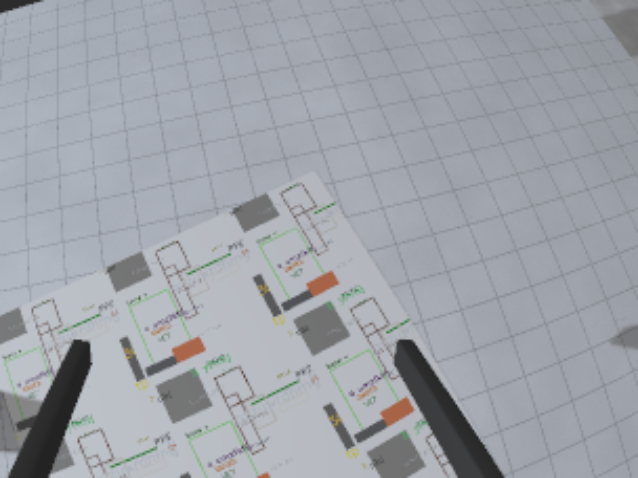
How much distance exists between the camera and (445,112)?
0.335 meters

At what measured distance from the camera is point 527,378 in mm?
271

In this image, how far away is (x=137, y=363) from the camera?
26.1 cm

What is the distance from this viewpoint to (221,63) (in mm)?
341

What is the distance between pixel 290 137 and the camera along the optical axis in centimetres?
32.1

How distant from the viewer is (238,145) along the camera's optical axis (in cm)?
31.6

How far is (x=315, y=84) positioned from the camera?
0.338 meters

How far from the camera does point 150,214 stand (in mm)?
295

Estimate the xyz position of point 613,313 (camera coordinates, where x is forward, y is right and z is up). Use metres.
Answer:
(0.287, 0.172, -0.046)

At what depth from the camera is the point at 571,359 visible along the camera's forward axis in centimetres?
27.6
